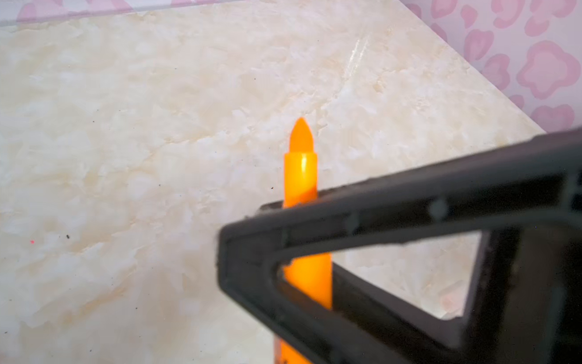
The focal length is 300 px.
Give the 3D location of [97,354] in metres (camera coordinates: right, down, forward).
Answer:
(-0.139, 0.117, 0.210)

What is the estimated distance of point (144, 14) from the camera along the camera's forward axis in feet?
1.458

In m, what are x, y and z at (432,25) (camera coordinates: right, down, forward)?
(0.309, -0.313, 0.667)

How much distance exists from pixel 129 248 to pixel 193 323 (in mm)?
84

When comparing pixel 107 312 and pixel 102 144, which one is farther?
pixel 102 144

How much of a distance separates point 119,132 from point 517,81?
0.664 meters

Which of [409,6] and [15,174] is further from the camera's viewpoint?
[409,6]

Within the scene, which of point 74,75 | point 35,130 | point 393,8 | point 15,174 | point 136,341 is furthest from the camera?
point 393,8

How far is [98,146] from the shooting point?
31.0 cm

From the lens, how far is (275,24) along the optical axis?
502 millimetres

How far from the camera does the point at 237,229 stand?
0.074 m

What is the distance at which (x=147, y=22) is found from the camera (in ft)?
1.431

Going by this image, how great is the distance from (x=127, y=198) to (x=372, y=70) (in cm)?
39.2

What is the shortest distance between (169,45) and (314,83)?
198mm

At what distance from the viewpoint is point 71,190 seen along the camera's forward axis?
0.278 metres

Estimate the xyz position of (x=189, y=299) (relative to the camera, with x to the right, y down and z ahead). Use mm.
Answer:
(-84, 92, 243)

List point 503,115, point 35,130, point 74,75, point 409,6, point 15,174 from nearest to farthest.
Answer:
point 15,174 → point 35,130 → point 74,75 → point 503,115 → point 409,6

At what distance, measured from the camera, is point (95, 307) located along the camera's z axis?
0.227 meters

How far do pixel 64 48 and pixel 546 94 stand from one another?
740 millimetres

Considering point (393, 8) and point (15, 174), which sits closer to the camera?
point (15, 174)

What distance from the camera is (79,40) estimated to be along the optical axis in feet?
1.280

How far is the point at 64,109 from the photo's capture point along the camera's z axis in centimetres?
32.8

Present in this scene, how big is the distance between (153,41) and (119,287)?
31.0 cm
